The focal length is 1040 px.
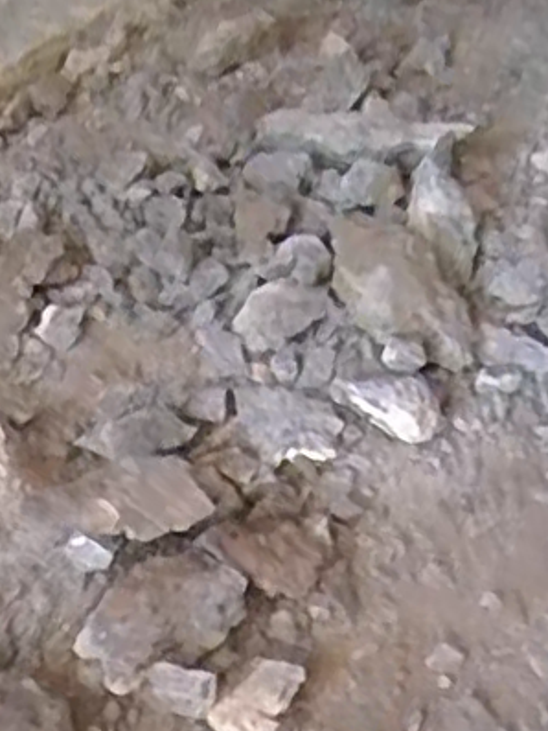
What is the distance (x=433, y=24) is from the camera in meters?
1.109

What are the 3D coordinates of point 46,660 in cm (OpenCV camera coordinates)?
(-13.3, 17.4, 61.7)

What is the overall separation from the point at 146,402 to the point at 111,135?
33.7cm

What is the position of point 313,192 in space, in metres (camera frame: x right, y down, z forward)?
(0.034, -0.143, 0.875)

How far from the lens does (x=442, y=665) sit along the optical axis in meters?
0.606

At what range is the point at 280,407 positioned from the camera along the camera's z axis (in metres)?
0.727

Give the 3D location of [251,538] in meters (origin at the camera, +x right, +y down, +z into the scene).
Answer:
(-0.013, 0.106, 0.630)

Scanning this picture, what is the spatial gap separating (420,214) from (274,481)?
27.0cm

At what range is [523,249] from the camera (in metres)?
0.824

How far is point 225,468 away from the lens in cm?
69.9

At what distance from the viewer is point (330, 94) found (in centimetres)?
94.9

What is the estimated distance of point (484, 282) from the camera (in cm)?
80.8

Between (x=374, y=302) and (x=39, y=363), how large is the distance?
0.251 metres

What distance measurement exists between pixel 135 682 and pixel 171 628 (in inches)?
1.38

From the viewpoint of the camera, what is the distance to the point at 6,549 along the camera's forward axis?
0.636 meters

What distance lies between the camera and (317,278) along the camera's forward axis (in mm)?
800
